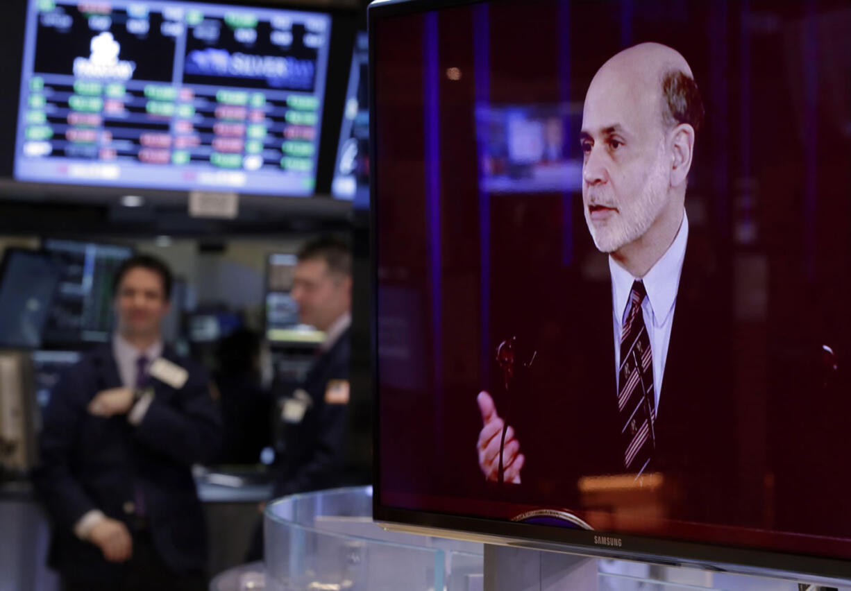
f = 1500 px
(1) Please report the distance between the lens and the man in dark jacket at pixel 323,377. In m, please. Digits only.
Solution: 4.44
